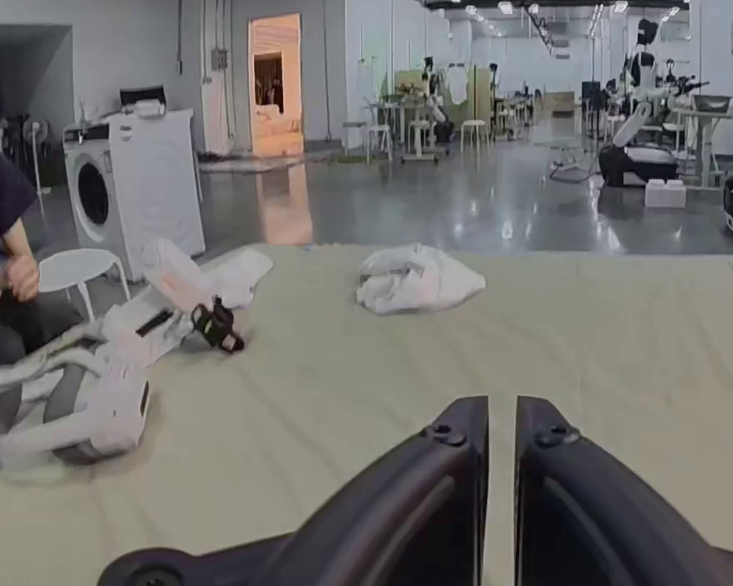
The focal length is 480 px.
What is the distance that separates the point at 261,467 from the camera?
1.664ft

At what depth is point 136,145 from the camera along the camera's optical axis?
2237 mm

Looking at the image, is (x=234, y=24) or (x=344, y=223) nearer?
(x=344, y=223)

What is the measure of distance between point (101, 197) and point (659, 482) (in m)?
2.647

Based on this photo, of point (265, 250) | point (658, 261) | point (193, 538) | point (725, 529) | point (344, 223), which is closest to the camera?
point (725, 529)

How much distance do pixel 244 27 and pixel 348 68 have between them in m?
2.022

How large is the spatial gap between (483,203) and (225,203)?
2.472 m

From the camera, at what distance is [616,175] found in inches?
140.55

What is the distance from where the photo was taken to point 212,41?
6.631 metres

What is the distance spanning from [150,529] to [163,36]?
7934 millimetres

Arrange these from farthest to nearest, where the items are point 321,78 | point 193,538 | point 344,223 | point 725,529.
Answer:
point 321,78
point 344,223
point 193,538
point 725,529

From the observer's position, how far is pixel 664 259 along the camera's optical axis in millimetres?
901

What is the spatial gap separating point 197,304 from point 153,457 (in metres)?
0.283

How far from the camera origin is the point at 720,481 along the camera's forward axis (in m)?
0.354

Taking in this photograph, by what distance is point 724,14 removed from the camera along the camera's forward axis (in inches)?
146.19

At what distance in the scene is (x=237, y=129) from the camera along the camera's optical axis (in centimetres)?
728.7

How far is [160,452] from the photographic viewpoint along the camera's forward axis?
536 mm

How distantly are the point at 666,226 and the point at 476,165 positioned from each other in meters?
2.907

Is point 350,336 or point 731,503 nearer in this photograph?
point 731,503

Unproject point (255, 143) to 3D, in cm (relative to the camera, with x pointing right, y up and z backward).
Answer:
(-181.8, 222.9, -713.9)

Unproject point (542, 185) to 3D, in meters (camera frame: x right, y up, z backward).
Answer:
(1.564, 0.953, -3.967)

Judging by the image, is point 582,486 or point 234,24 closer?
point 582,486

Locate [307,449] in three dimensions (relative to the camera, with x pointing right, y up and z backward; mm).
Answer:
(-73, -176, -529)
